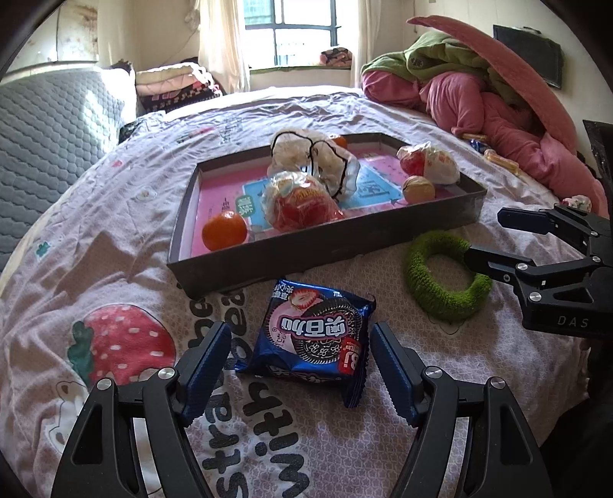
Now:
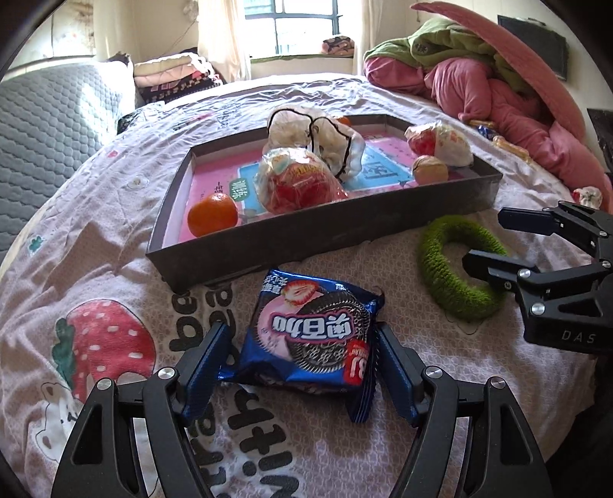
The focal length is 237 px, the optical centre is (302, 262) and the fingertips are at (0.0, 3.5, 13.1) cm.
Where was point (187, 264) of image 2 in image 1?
[202, 274]
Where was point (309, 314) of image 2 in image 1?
[311, 316]
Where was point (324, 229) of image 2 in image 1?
[323, 245]
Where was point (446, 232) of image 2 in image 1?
[429, 246]
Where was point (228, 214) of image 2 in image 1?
[238, 231]
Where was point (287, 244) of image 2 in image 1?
[291, 258]
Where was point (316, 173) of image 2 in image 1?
[317, 196]
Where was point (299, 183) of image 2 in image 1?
[302, 205]
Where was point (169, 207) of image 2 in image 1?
[182, 221]
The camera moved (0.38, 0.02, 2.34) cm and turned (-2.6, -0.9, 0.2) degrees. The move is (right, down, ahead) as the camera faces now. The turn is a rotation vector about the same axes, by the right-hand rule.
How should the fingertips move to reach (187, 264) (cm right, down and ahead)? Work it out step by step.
In image 1: (202, 274)
Lens distortion: too large to triangulate
Depth by eye ≈ 12.9 cm
Right of the camera ≈ -6.8 cm
Down from the camera ≈ 0.1 cm
From the fingertips = (right, down, depth) - fingertips = (-6.8, 0.1, 12.9) - (0.0, 3.5, 13.1) = (-6.8, -3.4, -0.2) cm
Between the fingers? no
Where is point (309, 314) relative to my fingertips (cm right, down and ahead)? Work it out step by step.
In image 1: (311, 316)
Lens distortion: small
Without the rotation = (311, 316) rotated by (2.6, 0.9, -0.2) degrees = (315, 305)
Shift in y = 305 - 314 = -9 px, too small to triangulate
Depth by eye ≈ 10.2 cm
Right of the camera = (x - centre x) * depth / focal length = (309 - 302) * 10.2 / 237 = 0.3 cm
Down from the camera = (y - centre y) * depth / focal length = (314 - 262) * 10.2 / 237 = 2.2 cm
From the fingertips = (right, down, depth) - fingertips = (0.3, 2.2, 10.2) - (0.0, 3.5, 13.1) = (0.3, -1.3, -2.9) cm
Between the fingers? no
